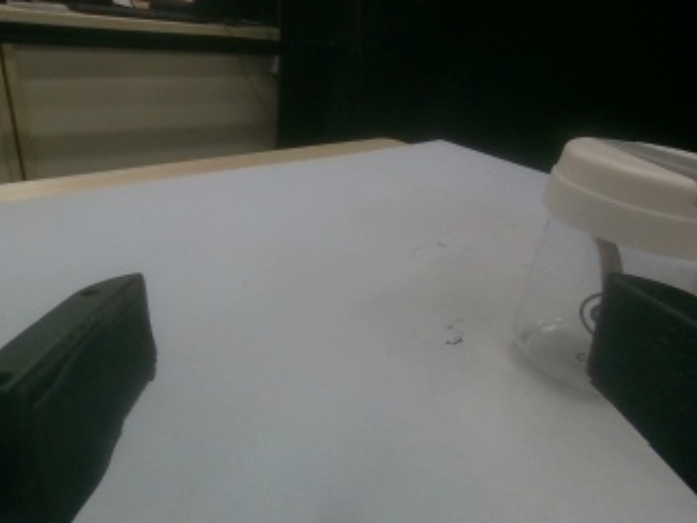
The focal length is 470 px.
Give the depth of the spot at (268,404) relative to the camera.

approx. 21.2 centimeters

depth from camera for the spot at (319,371)

approx. 23.6 centimeters

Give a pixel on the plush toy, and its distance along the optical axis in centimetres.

not visible

Point to the jar, then give the depth in centimetres.

(624,262), 22.0 centimeters

